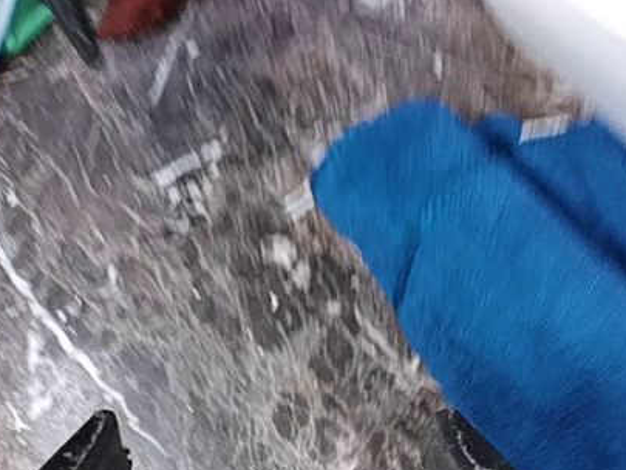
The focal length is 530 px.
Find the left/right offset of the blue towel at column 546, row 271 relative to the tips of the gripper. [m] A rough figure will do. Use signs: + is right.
+0.08
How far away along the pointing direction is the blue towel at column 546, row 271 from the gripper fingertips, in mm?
50
